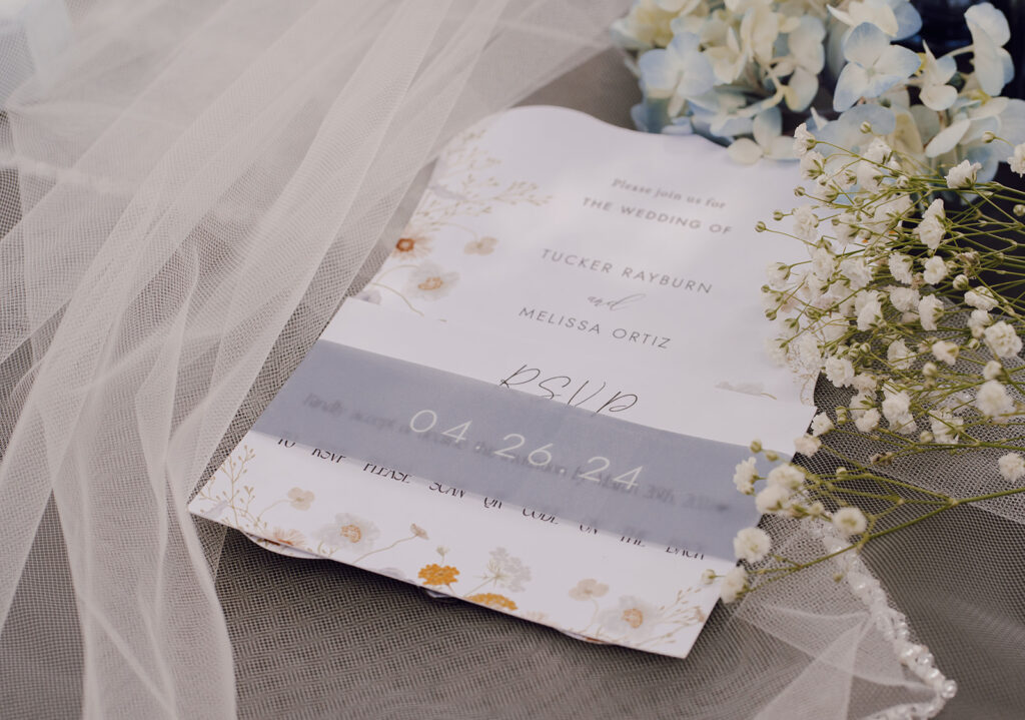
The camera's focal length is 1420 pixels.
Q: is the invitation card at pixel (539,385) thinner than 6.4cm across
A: No
